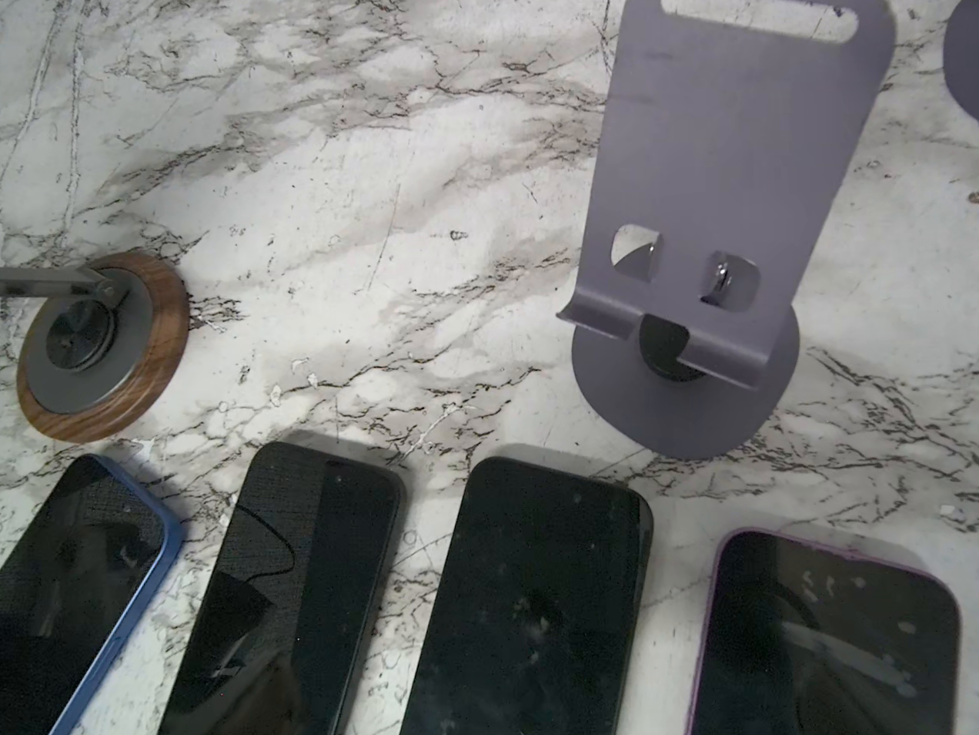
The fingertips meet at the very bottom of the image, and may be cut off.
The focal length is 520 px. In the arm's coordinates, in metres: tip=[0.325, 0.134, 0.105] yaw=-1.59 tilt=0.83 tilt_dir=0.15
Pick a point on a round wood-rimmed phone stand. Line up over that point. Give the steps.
Round wood-rimmed phone stand: at (101, 357)
Where the gripper would land: (602, 650)
Offset right in the image ≈ -0.238 m
Offset up in the image ≈ 0.115 m
Image right, in the arm's axes = (cos(yaw), sin(yaw)) = (cos(-1.59), sin(-1.59)) = (-0.019, -1.000)
Image up, in the arm's axes = (-sin(yaw), cos(yaw)) = (1.000, -0.019)
Move = offset right * image right + offset up * image up = -0.238 * (-0.019, -1.000) + 0.115 * (1.000, -0.019) = (0.120, 0.236) m
Goal = tip + move = (0.325, 0.134) + (0.120, 0.236) = (0.445, 0.370) m
Distance to move = sqrt(0.120^2 + 0.236^2) = 0.265 m
Lined up already (within 0.02 m)? 0.265 >= 0.02, so no
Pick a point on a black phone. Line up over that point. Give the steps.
Black phone: at (306, 553)
Where the gripper would land: (602, 650)
Offset right in the image ≈ -0.117 m
Offset up in the image ≈ 0.031 m
Image right, in the arm's axes = (cos(yaw), sin(yaw)) = (cos(-1.59), sin(-1.59)) = (-0.019, -1.000)
Image up, in the arm's axes = (-sin(yaw), cos(yaw)) = (1.000, -0.019)
Move = offset right * image right + offset up * image up = -0.117 * (-0.019, -1.000) + 0.031 * (1.000, -0.019) = (0.033, 0.116) m
Goal = tip + move = (0.325, 0.134) + (0.033, 0.116) = (0.358, 0.250) m
Distance to move = sqrt(0.033^2 + 0.116^2) = 0.121 m
Lined up already (within 0.02 m)? 0.121 >= 0.02, so no
